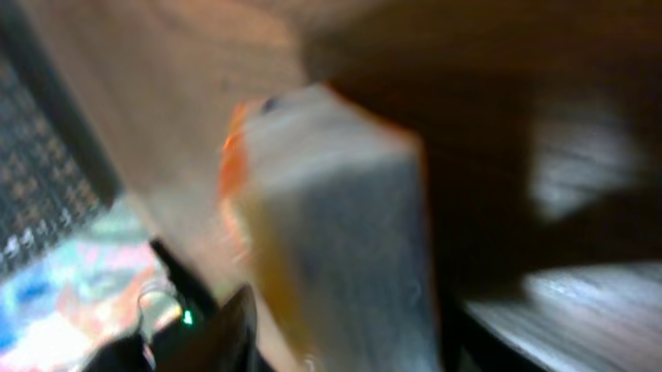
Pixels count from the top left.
Seen from the camera, pixel (x=459, y=283) lies at a depth of 3 inches.
Seen from the camera, pixel (x=21, y=98) lies at a depth of 17 inches.
Seen from the camera, pixel (x=202, y=104) lies at a depth of 5 inches.
